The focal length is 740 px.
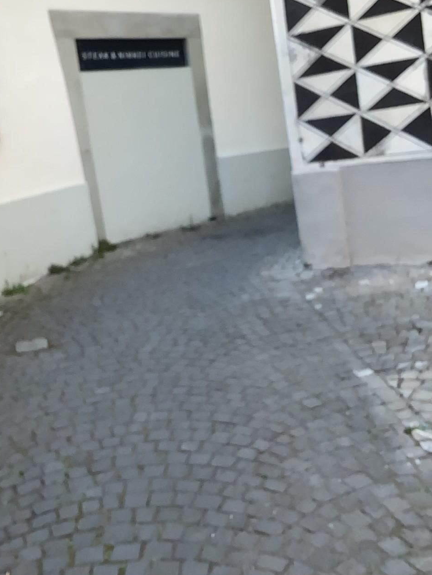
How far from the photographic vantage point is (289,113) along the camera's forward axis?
15.7 feet

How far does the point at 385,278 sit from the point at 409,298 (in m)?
0.43

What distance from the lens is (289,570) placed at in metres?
2.03

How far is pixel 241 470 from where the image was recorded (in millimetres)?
2544

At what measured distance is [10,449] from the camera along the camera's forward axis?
282 centimetres

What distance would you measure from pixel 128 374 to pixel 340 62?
2337 mm

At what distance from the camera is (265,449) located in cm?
267

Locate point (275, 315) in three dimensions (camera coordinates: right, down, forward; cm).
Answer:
(33, 15, 413)

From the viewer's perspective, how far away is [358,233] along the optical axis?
15.5 feet

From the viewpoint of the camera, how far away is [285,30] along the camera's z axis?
15.1 ft

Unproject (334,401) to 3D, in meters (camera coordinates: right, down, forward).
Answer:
(0.47, 0.45, 3.00)

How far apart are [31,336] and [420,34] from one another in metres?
2.77

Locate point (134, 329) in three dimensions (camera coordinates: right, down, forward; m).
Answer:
(-0.45, 0.23, 4.12)

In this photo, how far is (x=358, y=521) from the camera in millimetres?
2215

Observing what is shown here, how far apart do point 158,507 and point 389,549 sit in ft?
2.28

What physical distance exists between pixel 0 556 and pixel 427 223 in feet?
10.3

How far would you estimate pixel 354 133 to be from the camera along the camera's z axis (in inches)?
179
